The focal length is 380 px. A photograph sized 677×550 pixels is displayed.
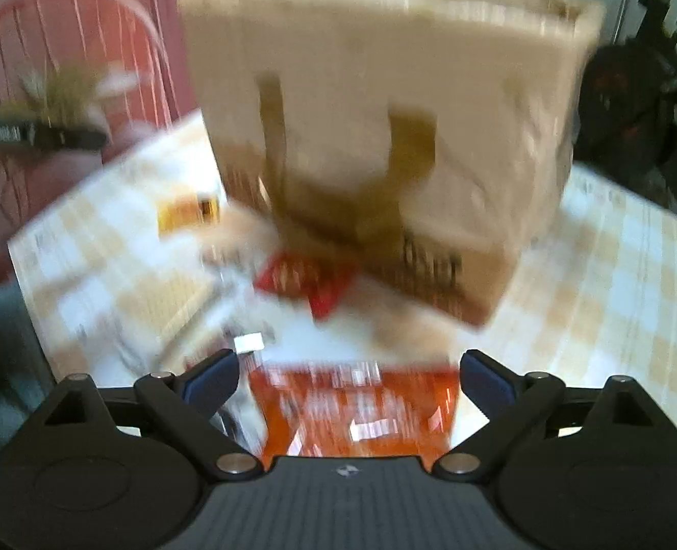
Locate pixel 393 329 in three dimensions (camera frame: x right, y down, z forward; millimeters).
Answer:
(40, 40, 276)

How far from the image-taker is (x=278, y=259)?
1.072ft

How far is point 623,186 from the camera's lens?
110.9 cm

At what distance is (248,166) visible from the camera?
31.7cm

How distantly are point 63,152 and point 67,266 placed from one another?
0.221 m

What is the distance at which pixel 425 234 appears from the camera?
23.3cm

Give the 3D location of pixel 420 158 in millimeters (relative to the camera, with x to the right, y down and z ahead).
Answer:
(44, -62, 195)

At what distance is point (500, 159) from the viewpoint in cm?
16.3

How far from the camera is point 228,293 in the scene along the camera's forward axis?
1.017 feet

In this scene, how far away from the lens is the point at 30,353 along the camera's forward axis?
268 mm

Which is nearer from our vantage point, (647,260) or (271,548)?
(271,548)

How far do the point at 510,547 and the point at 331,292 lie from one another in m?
0.256

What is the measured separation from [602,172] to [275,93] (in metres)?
1.417

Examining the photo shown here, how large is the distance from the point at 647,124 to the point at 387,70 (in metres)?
1.228

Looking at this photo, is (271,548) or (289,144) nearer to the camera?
(271,548)

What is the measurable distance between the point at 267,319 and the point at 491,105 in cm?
21.7

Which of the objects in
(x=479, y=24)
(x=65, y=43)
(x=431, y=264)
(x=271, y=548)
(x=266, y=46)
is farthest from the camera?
(x=65, y=43)

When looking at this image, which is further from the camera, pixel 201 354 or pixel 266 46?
pixel 201 354

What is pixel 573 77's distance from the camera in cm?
11.8

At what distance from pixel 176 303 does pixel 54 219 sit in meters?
0.291

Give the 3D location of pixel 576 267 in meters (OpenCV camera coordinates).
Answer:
(0.217, -0.005, 0.299)

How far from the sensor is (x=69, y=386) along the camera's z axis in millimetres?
73

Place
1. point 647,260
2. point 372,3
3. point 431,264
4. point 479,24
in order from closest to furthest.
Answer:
1. point 479,24
2. point 372,3
3. point 431,264
4. point 647,260
